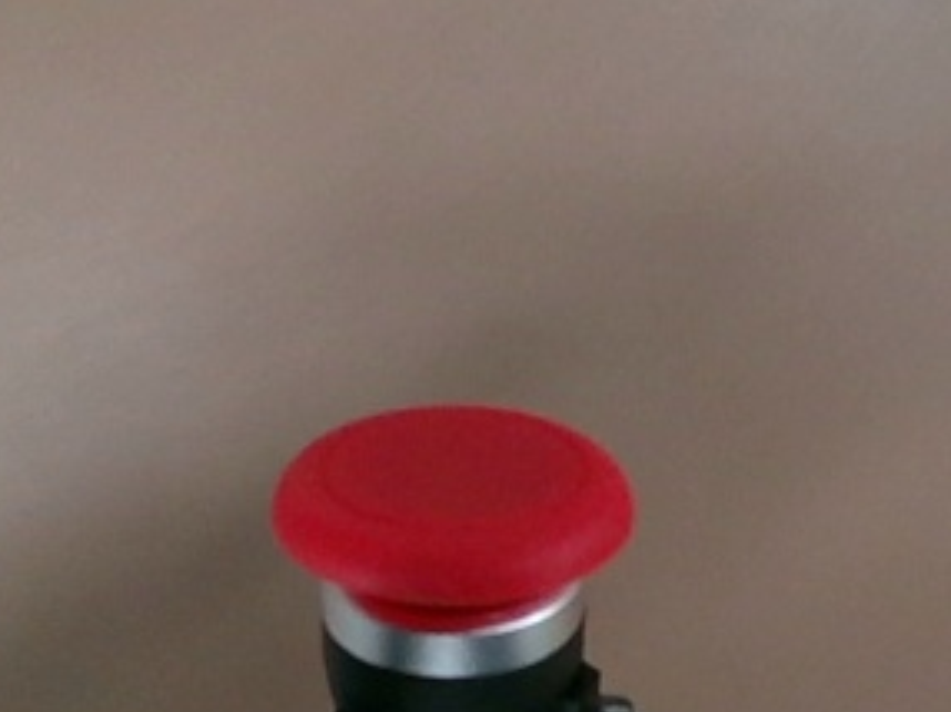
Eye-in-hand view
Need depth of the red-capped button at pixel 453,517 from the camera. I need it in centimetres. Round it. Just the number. 13
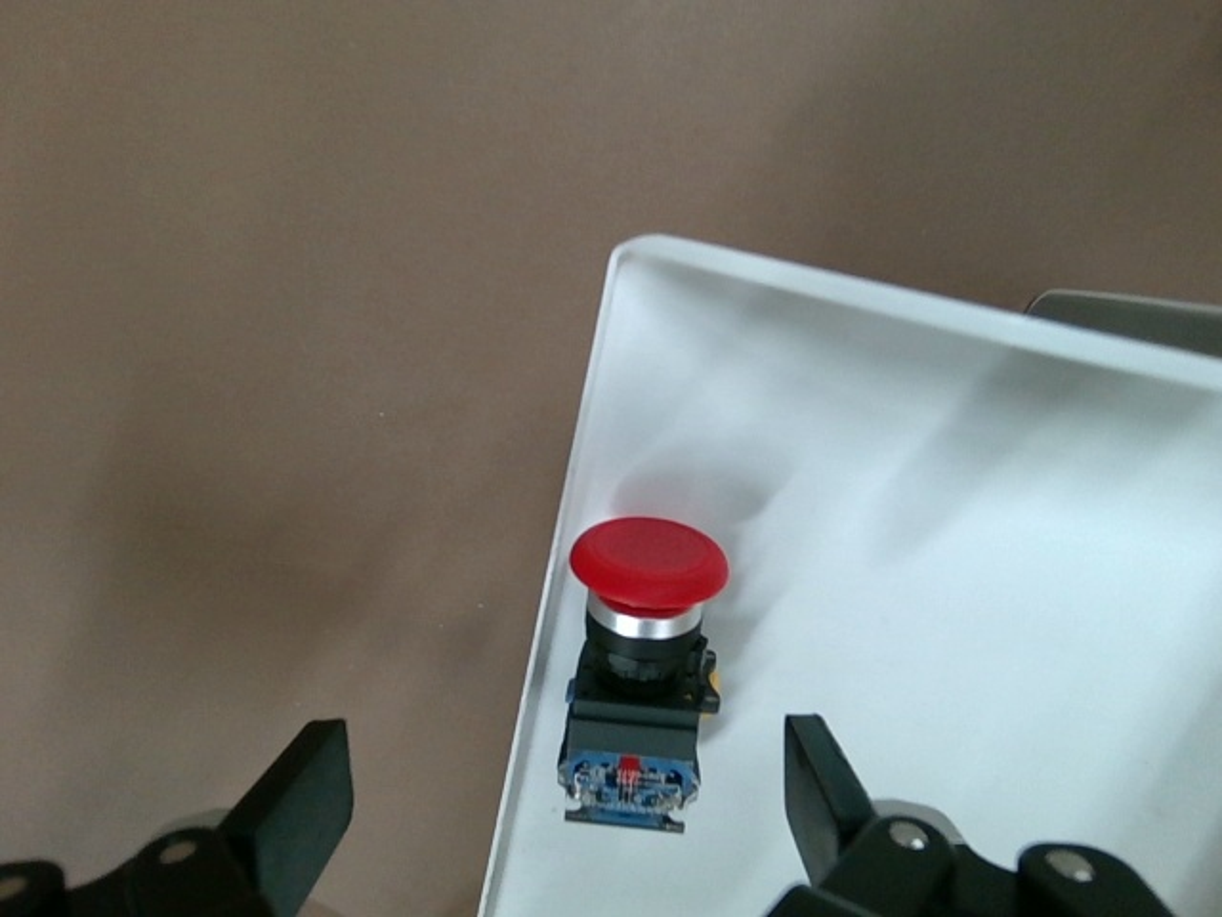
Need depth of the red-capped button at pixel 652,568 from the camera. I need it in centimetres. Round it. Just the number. 18
